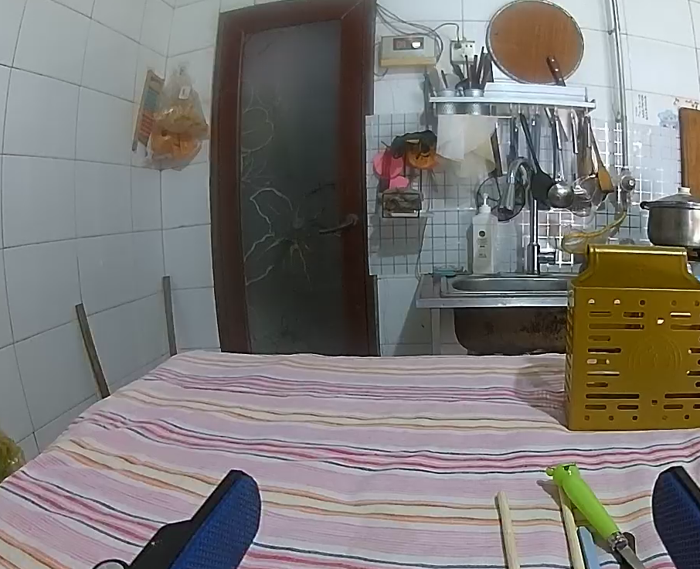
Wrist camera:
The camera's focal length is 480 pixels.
The camera's distance to pixel [497, 158] comes out to 157 centimetres.
The camera's distance to pixel [677, 237] comes out to 119 centimetres.
The camera's distance to pixel [558, 308] comes out to 116 centimetres.
The camera's distance to pixel [412, 313] comes out to 175 centimetres.
The camera's distance to pixel [356, 274] comes out to 179 centimetres.
The camera's distance to pixel [90, 265] comes out to 144 centimetres.
Relative to the camera, pixel [137, 291] sits at a depth of 172 centimetres.
